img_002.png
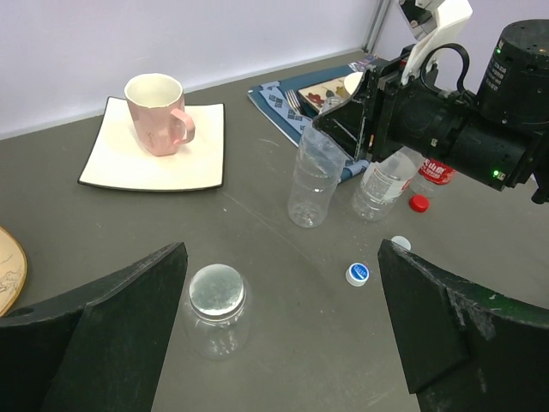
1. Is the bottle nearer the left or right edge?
right
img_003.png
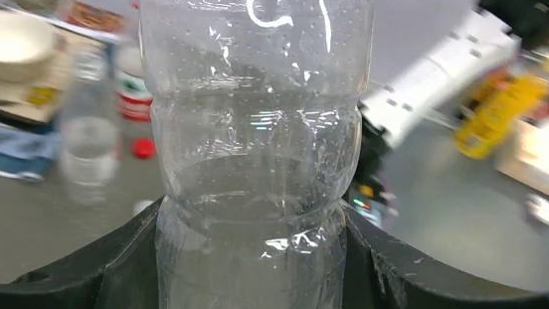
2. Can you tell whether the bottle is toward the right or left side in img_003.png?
left
